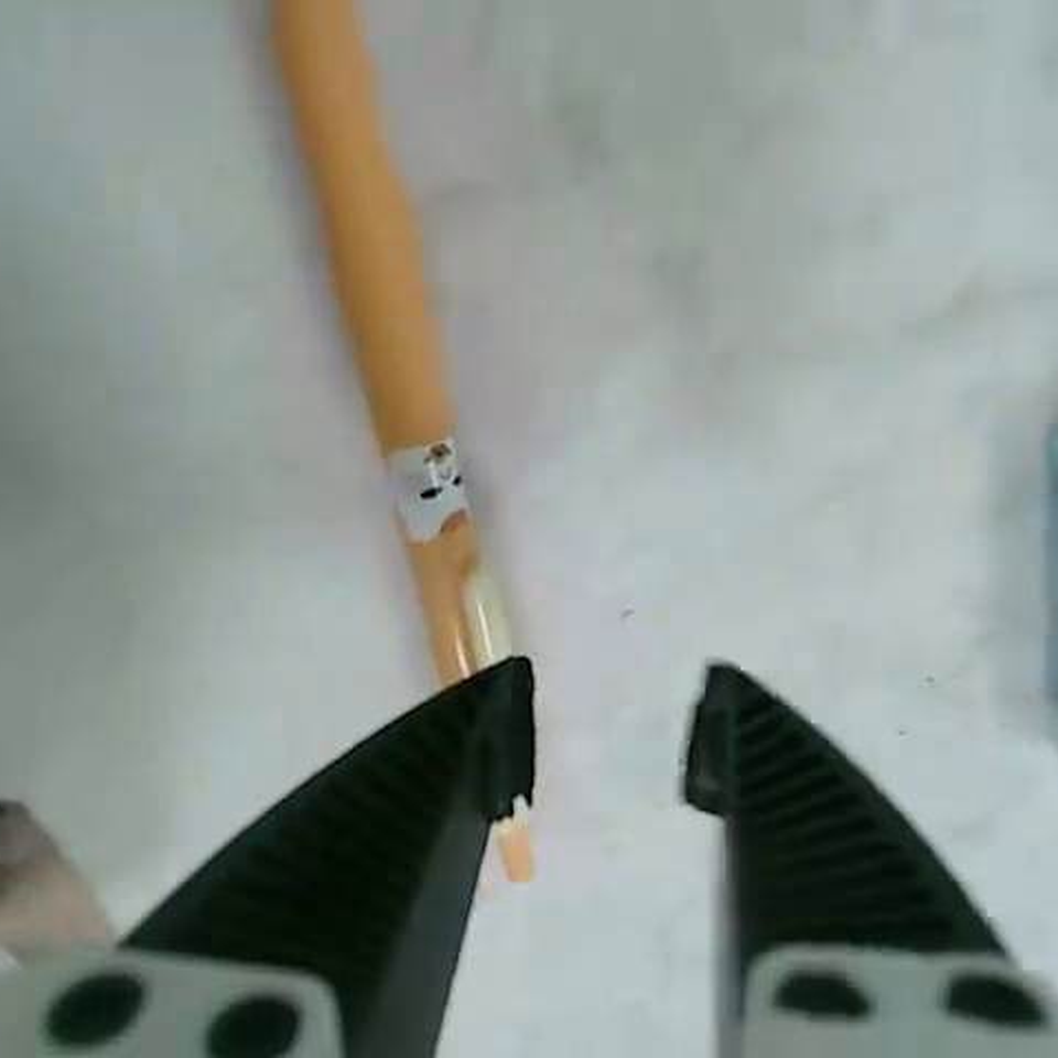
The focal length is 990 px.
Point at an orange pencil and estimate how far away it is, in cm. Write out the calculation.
Location: (378, 289)
Opposite edges: (353, 345), (432, 325)
Size in the image = √((432 − 353)² + (345 − 325)²) = 81 px
True size ≈ 1.1 cm
Depth = focal length × true size / size in the image = 990 × 1.1 / 81 = 13.4 cm
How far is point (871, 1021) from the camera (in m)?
0.073
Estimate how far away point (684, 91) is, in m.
0.135
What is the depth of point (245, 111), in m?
0.129
